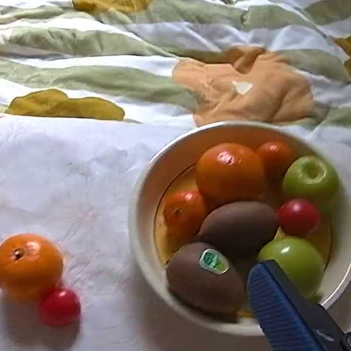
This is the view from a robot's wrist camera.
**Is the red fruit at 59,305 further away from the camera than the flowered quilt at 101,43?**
No

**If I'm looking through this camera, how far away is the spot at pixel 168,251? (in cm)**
30.2 centimeters

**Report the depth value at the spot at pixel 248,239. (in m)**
0.267 meters

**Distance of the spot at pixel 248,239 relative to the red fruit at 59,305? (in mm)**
150 millimeters

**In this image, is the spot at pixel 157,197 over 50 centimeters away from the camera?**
No

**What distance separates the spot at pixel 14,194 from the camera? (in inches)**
13.5 inches

